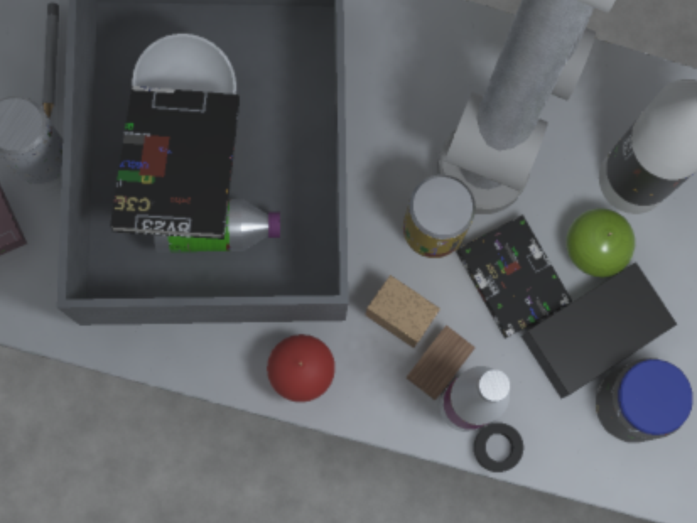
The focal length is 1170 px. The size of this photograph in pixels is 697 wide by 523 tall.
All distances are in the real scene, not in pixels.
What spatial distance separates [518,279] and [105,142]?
51.1 centimetres

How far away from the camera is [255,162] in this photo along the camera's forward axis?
4.615 ft

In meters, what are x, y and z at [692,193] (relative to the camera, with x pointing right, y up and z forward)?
(0.426, 0.085, 1.417)

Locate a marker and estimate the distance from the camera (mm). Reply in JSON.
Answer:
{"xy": [51, 58], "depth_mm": 1416}

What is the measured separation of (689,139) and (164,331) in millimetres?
625

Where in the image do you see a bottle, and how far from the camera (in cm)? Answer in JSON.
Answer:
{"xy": [667, 144], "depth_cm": 118.0}

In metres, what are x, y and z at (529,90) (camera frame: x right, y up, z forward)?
(0.182, 0.173, 1.170)

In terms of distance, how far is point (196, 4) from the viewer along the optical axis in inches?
56.91

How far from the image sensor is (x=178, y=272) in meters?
1.377

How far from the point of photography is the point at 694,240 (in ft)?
4.608

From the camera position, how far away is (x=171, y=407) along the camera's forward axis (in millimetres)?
2137

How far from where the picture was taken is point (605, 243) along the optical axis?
1.324 meters

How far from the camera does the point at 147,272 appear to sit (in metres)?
1.376

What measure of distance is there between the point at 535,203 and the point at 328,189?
0.251 meters

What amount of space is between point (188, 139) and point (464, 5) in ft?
1.306

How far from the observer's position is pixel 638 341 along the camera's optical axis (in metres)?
1.329
